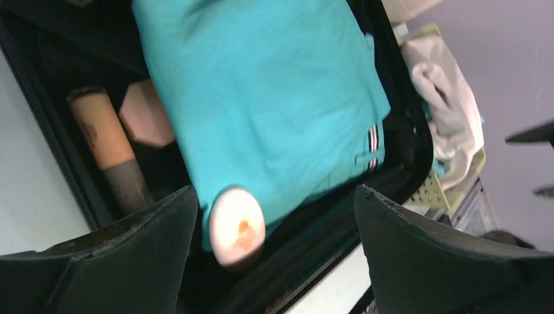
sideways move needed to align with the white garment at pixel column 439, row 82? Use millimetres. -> From here, 219 millimetres right.
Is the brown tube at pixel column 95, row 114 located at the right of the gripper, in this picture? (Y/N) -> N
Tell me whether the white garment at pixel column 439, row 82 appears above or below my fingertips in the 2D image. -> The white garment at pixel column 439, row 82 appears above the fingertips in the 2D image.
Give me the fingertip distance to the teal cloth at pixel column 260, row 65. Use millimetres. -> My estimate: 190 millimetres.
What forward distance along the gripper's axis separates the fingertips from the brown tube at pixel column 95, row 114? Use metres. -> Roughly 0.102 metres ahead of the tips.
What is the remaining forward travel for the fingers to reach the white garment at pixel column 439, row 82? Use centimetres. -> Around 23.5 centimetres to go.
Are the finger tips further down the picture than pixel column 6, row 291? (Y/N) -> N.
